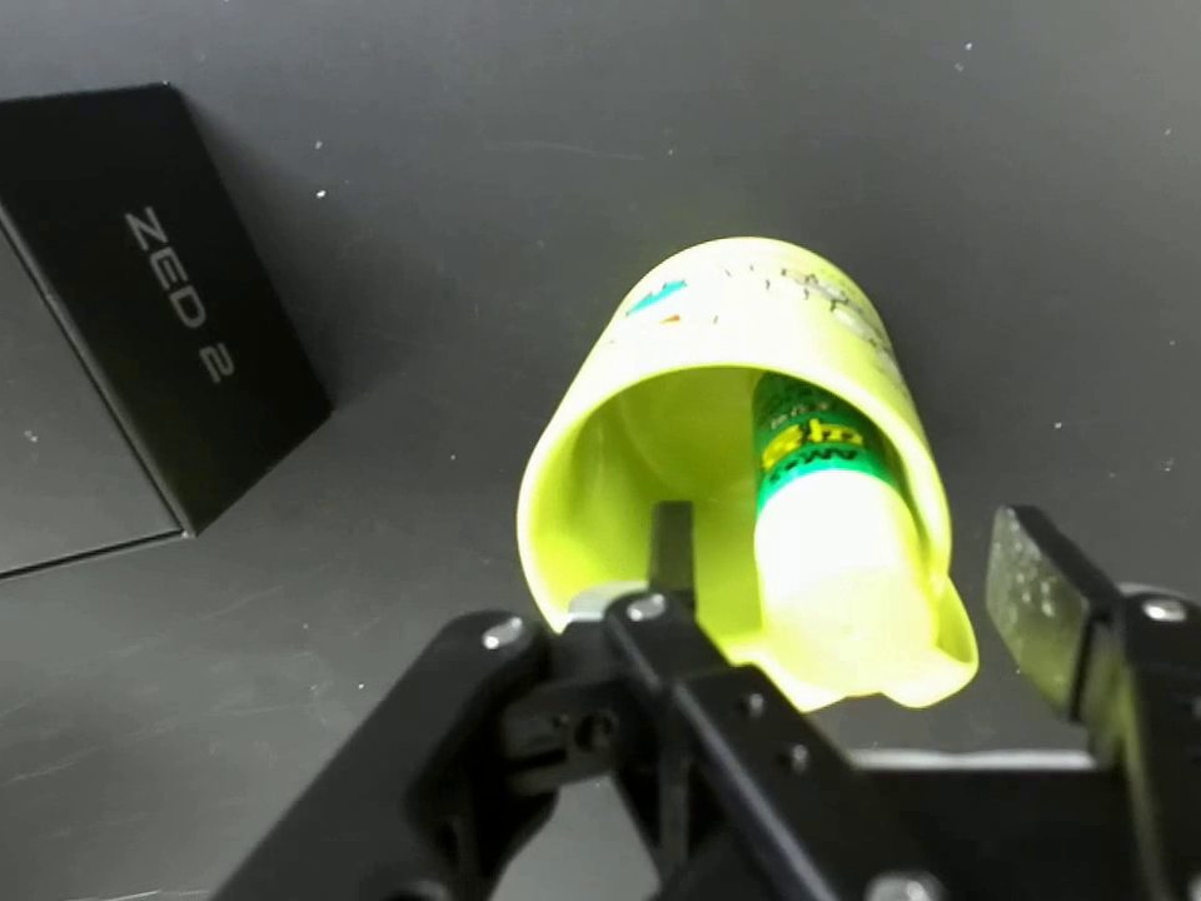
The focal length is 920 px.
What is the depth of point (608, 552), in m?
0.22
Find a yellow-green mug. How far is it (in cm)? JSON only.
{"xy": [741, 313], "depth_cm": 18.6}
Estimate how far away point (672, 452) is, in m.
0.28
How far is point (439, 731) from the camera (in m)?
0.10
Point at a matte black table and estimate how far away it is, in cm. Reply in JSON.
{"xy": [1192, 189], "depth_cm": 24.0}
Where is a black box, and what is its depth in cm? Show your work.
Position in the image: (105, 313)
Opposite edges: (63, 96), (108, 551)
Size in the image = √((108 - 63)² + (551 - 96)²) = 457 px
Actual size ≈ 10.7 cm
Depth = focal length × actual size / size in the image = 920 × 10.7 / 457 = 21.5 cm
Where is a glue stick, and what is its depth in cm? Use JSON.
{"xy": [837, 526], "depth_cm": 17.4}
